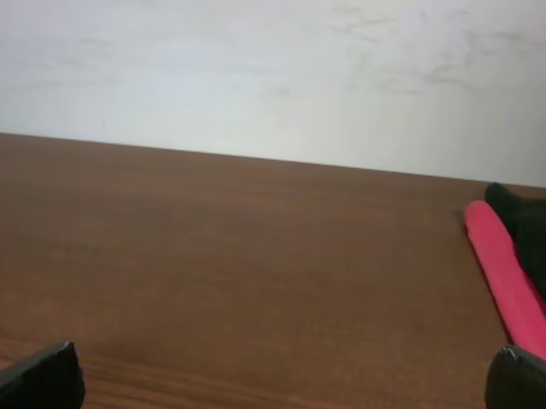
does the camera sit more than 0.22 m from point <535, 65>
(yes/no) Yes.
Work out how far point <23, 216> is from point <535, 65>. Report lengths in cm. Approximately 63.1 cm.
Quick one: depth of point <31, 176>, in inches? Approximately 22.1 in.
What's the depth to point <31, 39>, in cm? Approximately 60.2 cm.
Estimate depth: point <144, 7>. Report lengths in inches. Approximately 22.2 in.
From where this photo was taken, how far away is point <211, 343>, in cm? Approximately 32.8 cm.
